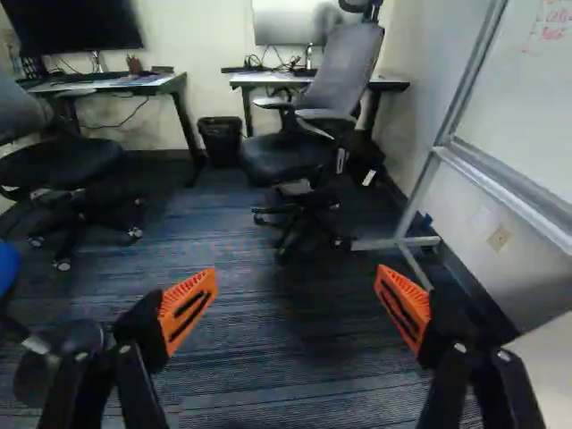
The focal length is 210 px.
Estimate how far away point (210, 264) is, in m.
1.198
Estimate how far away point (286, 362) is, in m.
0.842
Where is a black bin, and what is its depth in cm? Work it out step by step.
Pixel: (222, 138)
Edge pixels: (219, 116), (219, 168)
Size in pixels = 168 - 116 = 52 px
True size ≈ 45.4 cm
Distance from the camera = focal length * true size / size in pixels = 210 * 45.4 / 52 = 183.3 cm
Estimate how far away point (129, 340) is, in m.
0.102
